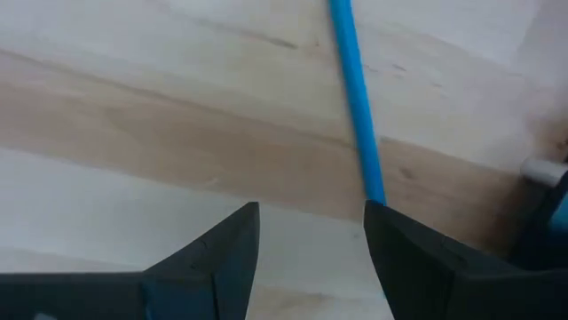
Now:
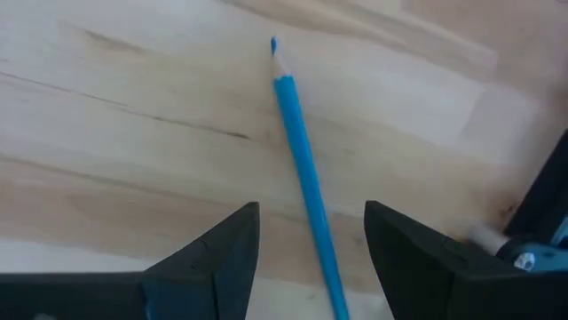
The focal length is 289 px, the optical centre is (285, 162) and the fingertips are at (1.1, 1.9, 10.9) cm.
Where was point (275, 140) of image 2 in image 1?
[324, 51]
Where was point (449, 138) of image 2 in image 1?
[504, 55]
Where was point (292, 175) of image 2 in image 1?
[340, 94]
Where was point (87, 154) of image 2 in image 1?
[127, 61]
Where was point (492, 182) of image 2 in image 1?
[549, 111]
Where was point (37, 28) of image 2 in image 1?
out of view
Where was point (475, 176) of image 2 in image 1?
[532, 101]
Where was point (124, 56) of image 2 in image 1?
out of view
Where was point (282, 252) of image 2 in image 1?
[326, 184]
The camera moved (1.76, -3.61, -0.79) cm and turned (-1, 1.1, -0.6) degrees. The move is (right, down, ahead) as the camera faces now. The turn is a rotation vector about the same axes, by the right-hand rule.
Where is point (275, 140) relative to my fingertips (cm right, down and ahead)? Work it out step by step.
Same point in image 1: (324, 51)
Lens distortion: small
Without the rotation = (324, 51) rotated by (1, -1.1, 0.6) degrees = (320, 46)
Shift in y = 46 - 140 = -94 px
Pixels from centre = 46 - 162 = -116 px
Depth = (focal length · move down - pixels from centre · move ahead) / shift = (289 · (-3.61) - (-116) · (-0.79)) / (-94) = (-1043.29 - 91.64) / (-94) = -1134.93 / (-94) = 12.1 cm
Right of the camera = (x - centre x) · depth / focal length = (275 - 285) · 12.1 / 289 = -0.4 cm
Down from the camera = (y - centre y) · depth / focal length = (140 - 162) · 12.1 / 289 = -0.9 cm
From the fingertips = (right, down, depth) - fingertips = (-0.4, -0.9, 12.1) - (1.1, 1.9, 10.9) = (-1.5, -2.8, 1.2) cm
Between the fingers? no
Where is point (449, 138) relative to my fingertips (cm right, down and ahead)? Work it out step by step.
Same point in image 1: (504, 55)
Lens distortion: small
Without the rotation = (504, 55) rotated by (1, -1.1, 0.6) degrees = (498, 53)
Shift in y = 53 - 138 = -85 px
Pixels from centre = 53 - 162 = -109 px
Depth = (focal length · move down - pixels from centre · move ahead) / shift = (289 · (-3.61) - (-109) · (-0.79)) / (-85) = (-1043.29 - 86.11) / (-85) = -1129.4 / (-85) = 13.3 cm
Right of the camera = (x - centre x) · depth / focal length = (449 - 285) · 13.3 / 289 = 7.5 cm
Down from the camera = (y - centre y) · depth / focal length = (138 - 162) · 13.3 / 289 = -1.1 cm
From the fingertips = (right, down, depth) - fingertips = (7.5, -1.1, 13.3) - (1.1, 1.9, 10.9) = (6.4, -3.0, 2.4) cm
Between the fingers? no
